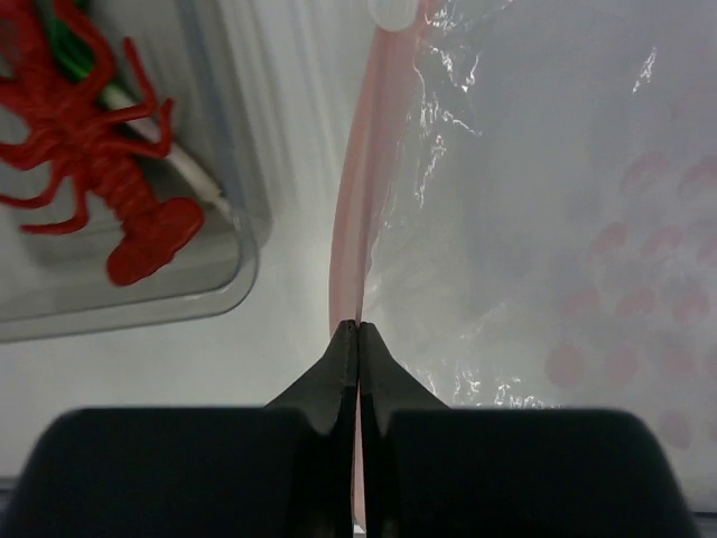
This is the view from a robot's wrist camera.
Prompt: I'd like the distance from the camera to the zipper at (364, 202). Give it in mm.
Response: 311 millimeters

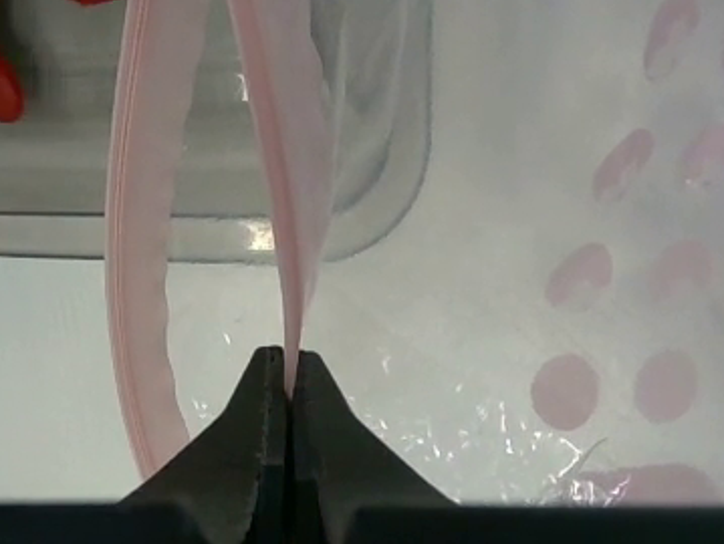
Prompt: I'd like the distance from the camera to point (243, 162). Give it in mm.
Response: 346 millimeters

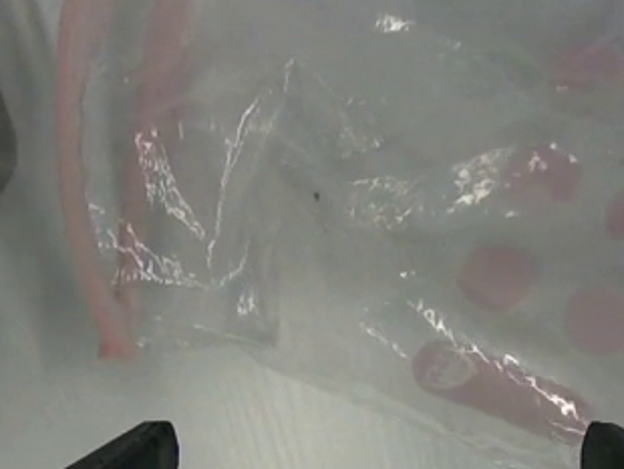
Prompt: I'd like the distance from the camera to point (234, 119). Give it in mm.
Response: 310 millimeters

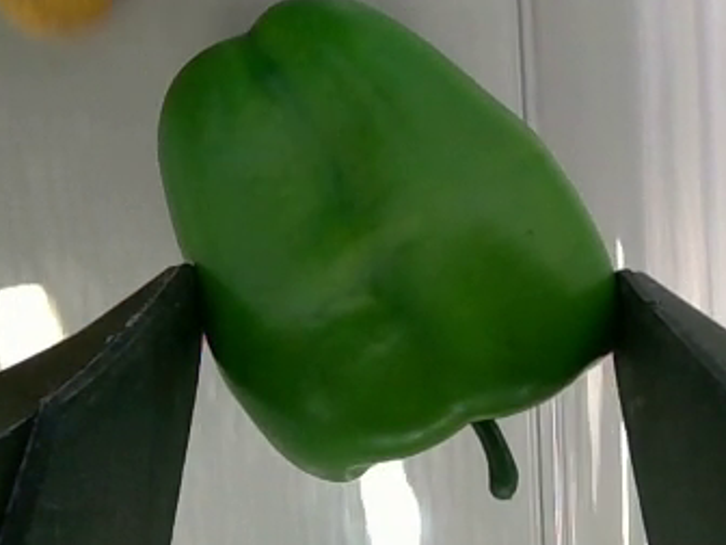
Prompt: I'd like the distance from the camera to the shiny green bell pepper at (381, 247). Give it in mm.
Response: 133 millimeters

